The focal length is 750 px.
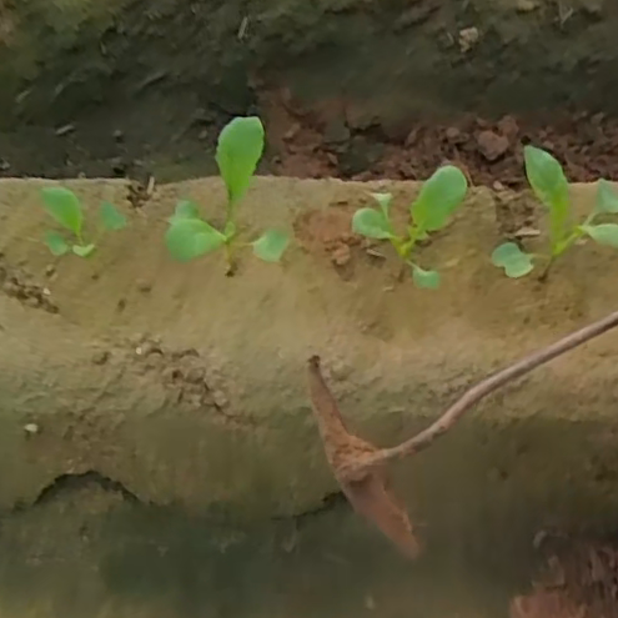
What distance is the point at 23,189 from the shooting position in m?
0.721

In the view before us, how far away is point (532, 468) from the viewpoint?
0.601 metres

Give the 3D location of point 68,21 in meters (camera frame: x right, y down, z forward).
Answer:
(-0.268, -0.319, 0.894)

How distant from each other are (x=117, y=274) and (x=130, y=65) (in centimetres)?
34.7

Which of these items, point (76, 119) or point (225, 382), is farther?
point (76, 119)

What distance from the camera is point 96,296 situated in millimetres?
654

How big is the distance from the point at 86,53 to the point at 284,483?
1.864ft

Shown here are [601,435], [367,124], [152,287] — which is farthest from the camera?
[367,124]

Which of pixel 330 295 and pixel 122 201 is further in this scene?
pixel 122 201

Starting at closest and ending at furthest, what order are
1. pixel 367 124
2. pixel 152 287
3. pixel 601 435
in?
pixel 601 435
pixel 152 287
pixel 367 124

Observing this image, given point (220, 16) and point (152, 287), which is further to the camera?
point (220, 16)

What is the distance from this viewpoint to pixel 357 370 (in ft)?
1.937

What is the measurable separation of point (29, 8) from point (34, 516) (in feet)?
1.877

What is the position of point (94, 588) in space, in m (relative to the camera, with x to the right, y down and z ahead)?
(-0.184, 0.241, 0.641)

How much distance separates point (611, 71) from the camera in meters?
0.819

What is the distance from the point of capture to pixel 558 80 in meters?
0.832

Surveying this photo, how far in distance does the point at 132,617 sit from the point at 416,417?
0.962ft

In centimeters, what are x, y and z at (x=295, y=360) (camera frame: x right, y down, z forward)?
(-1.0, 4.0, 58.7)

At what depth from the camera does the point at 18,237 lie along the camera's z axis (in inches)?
27.17

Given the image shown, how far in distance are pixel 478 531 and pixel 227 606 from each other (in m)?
0.222

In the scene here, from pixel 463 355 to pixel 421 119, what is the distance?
1.201 feet

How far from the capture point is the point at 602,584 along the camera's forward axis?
1.949 feet

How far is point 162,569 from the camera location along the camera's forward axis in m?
0.644
